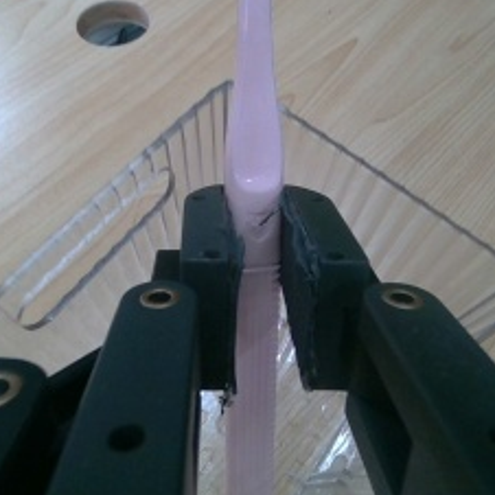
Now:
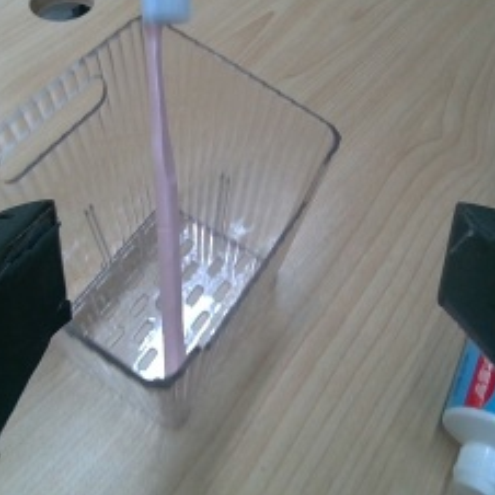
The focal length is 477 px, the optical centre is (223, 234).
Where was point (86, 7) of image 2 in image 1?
[140, 28]
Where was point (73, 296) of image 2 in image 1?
hidden
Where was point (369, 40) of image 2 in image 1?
[474, 76]
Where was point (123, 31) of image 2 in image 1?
[201, 107]
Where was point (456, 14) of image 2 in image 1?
out of view
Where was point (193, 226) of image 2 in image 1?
hidden
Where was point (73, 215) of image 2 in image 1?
hidden
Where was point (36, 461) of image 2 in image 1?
out of view
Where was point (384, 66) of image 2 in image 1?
[494, 110]
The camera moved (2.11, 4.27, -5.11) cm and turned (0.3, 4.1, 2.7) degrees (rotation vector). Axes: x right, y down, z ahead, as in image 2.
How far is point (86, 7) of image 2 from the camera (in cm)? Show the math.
Same point in image 1: (140, 28)
Lens distortion: small
Without the rotation = (140, 28) rotated by (-0.3, -4.1, -2.7) degrees = (95, 33)
Shift in y = 33 - 7 = 26 px
Pixels from centre = 33 - 234 = -201 px
Depth = (focal length × move down - pixels from centre × move ahead) / shift = (477 × 4.27 - (-201) × (-5.11)) / 26 = (2036.79 - 1027.11) / 26 = 1009.68 / 26 = 38.8 cm
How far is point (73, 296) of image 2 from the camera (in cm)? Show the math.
Same point in image 1: hidden, so can't triangulate
Depth by eye ≈ 23.9 cm
